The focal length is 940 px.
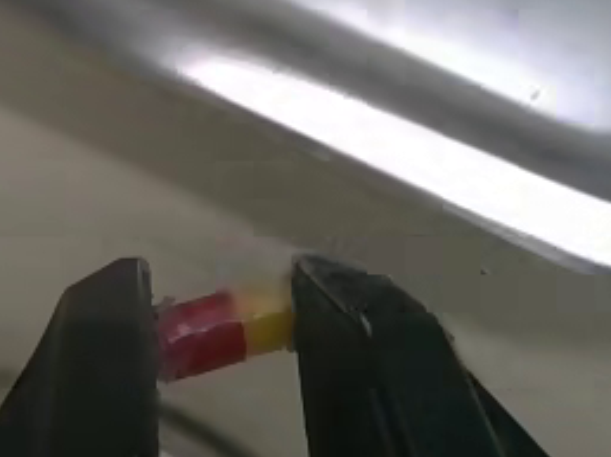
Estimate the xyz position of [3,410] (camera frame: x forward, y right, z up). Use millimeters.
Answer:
(72, -24, -15)

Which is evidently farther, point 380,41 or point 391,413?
point 380,41

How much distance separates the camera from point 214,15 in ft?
0.529

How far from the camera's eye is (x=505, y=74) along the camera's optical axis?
0.543 feet

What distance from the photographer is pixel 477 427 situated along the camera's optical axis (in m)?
0.071

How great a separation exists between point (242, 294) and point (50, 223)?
2.08 inches

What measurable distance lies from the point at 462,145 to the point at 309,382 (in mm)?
51

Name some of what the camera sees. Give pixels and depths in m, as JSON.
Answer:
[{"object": "red-yellow capsule", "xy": [226, 327], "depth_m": 0.099}]

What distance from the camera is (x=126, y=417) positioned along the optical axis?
0.068 m

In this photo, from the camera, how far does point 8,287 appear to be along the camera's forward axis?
14.2cm

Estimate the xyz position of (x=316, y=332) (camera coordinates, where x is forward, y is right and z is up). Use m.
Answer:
(0.090, 0.001, -0.010)

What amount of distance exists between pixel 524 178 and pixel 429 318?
0.176 feet

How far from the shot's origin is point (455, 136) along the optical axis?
140mm

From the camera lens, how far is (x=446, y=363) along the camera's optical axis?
0.252 feet

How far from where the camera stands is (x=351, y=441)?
0.255 feet

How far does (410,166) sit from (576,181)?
0.090ft
